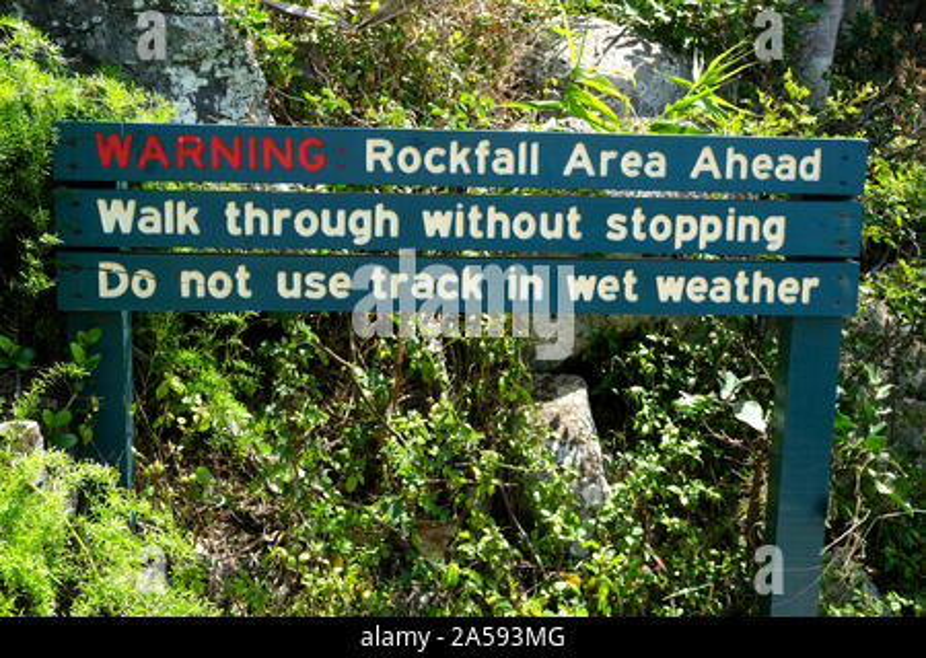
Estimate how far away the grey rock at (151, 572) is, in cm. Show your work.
Endpoints: (151, 545), (151, 593)
True size: about 15.7 cm
Apparent size = 593 - 545 = 48 px
Focal length: about 920 px
Depth = focal length * true size / apparent size = 920 * 15.7 / 48 = 300.9 cm
